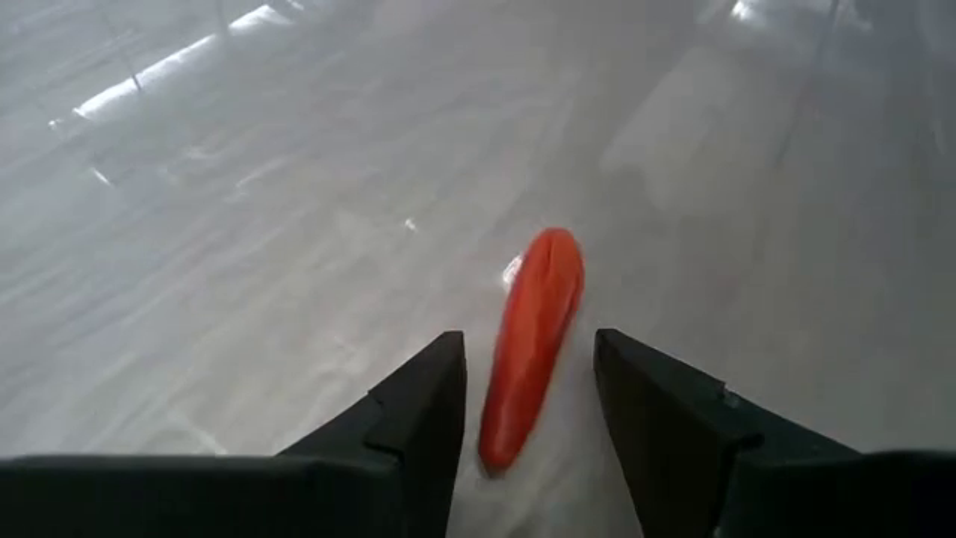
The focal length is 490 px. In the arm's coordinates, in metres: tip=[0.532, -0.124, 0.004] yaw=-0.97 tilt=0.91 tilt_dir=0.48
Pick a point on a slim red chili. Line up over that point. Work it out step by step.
Slim red chili: at (532, 347)
Where the gripper would land: (526, 358)
Gap right in the image ≈ 0.000 m
Gap up in the image ≈ 0.001 m
Image right, in the arm's axes = (cos(yaw), sin(yaw)) = (cos(-0.97), sin(-0.97)) = (0.565, -0.825)
Image up, in the arm's axes = (-sin(yaw), cos(yaw)) = (0.825, 0.565)
Move = gap right × image right + gap up × image up = 0.000 × (0.565, -0.825) + 0.001 × (0.825, 0.565) = (0.001, 0.001) m
New position = tip + move = (0.532, -0.124) + (0.001, 0.001) = (0.533, -0.123) m
Length of the move = √(0.001² + 0.001²) = 0.001 m
Lined up before moving (within 0.02 m)? 0.001 < 0.02, so yes
